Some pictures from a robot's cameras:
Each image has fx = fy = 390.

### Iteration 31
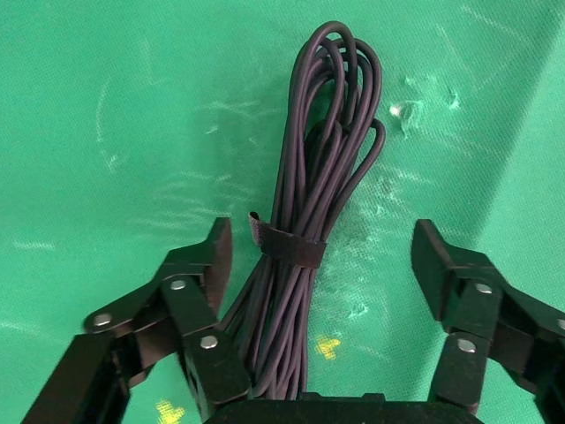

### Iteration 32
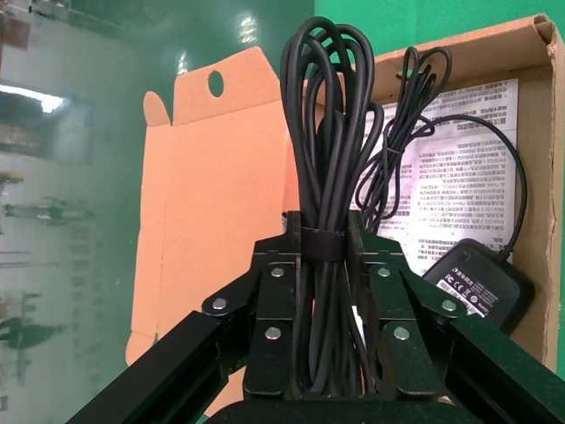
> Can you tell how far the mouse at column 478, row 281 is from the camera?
roughly 8.0 inches
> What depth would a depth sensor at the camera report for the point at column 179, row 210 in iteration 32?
roughly 15.7 inches
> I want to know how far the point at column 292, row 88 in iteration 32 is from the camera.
roughly 6.0 inches
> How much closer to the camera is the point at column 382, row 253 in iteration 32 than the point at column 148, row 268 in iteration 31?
2.0 inches
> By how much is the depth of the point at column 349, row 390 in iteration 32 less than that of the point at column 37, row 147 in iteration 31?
1.3 inches
